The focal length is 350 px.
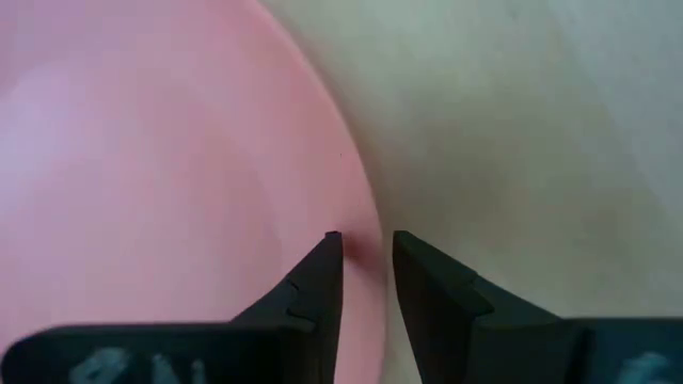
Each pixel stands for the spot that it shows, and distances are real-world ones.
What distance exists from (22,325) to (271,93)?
0.161 meters

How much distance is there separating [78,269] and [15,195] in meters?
0.042

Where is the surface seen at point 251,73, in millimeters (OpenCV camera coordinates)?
(-30, -40, 116)

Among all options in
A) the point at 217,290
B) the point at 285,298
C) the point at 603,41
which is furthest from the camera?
the point at 217,290

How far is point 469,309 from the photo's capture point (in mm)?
62

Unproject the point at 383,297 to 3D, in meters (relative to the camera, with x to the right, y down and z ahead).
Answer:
(0.015, 0.036, 0.120)

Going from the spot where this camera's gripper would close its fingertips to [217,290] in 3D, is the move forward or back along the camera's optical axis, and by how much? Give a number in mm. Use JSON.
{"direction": "forward", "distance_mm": 28}

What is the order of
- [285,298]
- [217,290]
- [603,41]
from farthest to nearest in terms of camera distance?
[217,290], [603,41], [285,298]

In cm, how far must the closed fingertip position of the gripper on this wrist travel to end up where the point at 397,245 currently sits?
0.9

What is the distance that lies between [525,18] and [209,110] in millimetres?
106

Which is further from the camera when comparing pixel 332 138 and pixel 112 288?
pixel 112 288

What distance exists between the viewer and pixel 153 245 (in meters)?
0.140

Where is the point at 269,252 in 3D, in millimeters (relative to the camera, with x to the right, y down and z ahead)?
(-27, 22, 128)

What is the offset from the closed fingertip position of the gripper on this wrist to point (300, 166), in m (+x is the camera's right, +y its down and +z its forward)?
(-0.024, -0.027, 0.009)

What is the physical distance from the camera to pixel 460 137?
0.110m

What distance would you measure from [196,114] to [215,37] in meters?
0.027

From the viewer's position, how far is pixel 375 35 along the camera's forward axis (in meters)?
0.111

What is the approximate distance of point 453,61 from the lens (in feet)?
0.351

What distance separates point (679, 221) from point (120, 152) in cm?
19.0

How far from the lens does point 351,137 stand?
119 mm

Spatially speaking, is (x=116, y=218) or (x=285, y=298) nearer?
(x=285, y=298)

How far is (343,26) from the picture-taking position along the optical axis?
4.46 inches

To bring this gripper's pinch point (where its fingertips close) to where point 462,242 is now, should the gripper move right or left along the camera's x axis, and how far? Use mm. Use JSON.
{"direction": "right", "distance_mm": 30}

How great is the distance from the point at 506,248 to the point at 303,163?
72 millimetres

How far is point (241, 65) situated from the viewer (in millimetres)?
116

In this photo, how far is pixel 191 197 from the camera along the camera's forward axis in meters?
0.133

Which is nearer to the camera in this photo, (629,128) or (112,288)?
(629,128)
